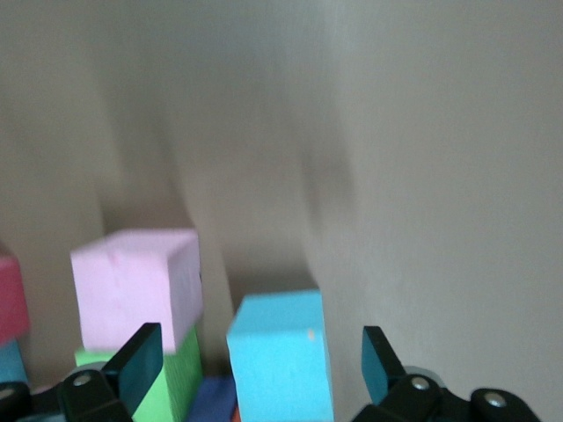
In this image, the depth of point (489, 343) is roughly 25.0 cm.
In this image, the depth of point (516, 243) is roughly 23.6 cm.
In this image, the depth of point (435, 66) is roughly 22.1 cm.
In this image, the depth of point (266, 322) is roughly 21.3 cm.
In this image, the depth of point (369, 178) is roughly 23.6 cm.
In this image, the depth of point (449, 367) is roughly 25.5 cm.
